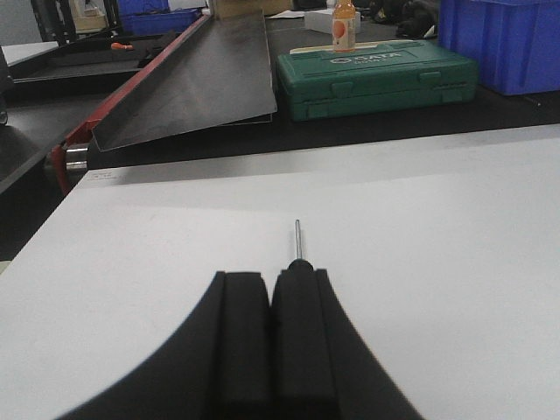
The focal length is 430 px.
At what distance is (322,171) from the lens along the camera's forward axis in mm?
674

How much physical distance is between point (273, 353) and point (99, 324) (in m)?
0.379

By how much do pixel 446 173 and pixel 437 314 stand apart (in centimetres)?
29.7

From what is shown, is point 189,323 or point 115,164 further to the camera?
point 115,164

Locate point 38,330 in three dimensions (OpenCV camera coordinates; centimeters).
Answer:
(-22.1, 13.3, 41.4)

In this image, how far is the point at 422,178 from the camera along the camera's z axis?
62.5cm

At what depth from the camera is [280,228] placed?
0.538 meters

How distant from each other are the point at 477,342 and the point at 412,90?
51.9cm

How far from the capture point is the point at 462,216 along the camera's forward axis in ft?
1.726

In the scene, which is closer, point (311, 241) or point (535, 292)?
point (535, 292)

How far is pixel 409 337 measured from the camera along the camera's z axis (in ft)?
1.207

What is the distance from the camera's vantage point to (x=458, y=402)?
0.311 m

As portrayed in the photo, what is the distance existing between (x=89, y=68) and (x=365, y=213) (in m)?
1.971

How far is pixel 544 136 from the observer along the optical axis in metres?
0.718

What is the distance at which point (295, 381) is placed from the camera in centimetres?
7.4

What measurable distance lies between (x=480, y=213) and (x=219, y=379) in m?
0.522

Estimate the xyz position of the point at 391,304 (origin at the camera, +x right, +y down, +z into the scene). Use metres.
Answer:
(0.112, 0.106, 0.403)

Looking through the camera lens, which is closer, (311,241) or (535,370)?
(535,370)

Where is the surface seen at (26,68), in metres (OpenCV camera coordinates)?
(-1.192, -0.598, 2.123)

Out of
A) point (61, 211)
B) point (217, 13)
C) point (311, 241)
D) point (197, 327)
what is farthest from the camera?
point (217, 13)

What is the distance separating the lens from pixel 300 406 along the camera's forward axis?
0.231 feet

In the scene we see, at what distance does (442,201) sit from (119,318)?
40.9 centimetres

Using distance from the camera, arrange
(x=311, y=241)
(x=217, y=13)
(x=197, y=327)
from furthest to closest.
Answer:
(x=217, y=13), (x=311, y=241), (x=197, y=327)
